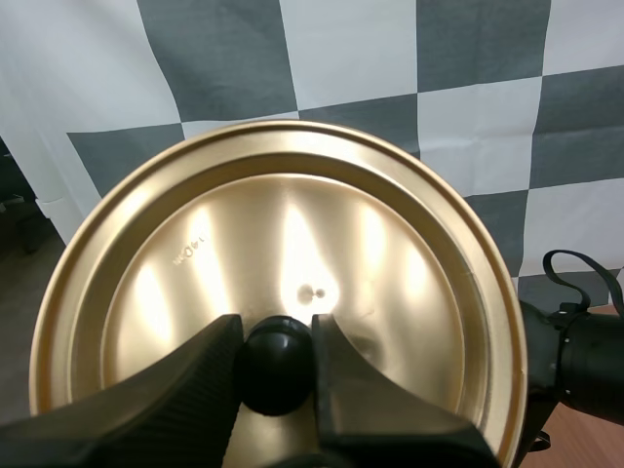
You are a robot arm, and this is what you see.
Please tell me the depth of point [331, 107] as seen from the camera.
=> 0.493 meters
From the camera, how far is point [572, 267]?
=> 0.602 meters
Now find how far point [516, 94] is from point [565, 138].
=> 0.098 meters
